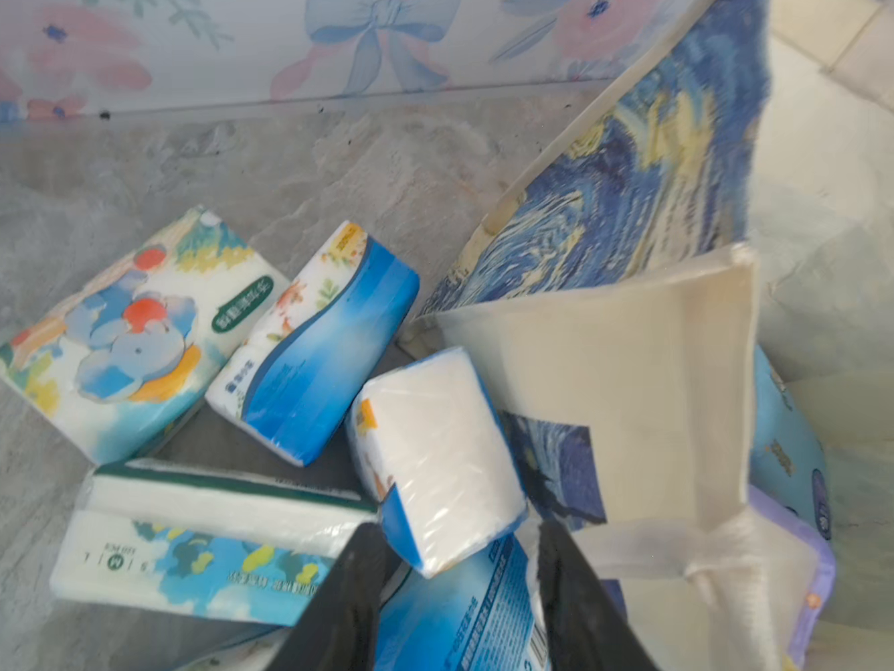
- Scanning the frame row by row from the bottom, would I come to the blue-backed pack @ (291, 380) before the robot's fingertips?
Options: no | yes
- no
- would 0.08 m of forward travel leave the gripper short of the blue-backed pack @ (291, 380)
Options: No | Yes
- Yes
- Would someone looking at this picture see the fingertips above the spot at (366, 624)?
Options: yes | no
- yes
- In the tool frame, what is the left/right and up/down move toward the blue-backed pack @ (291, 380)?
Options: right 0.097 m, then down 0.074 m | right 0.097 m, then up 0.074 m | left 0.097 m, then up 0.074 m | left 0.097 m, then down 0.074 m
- left 0.097 m, then down 0.074 m
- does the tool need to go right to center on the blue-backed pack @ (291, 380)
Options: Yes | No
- No
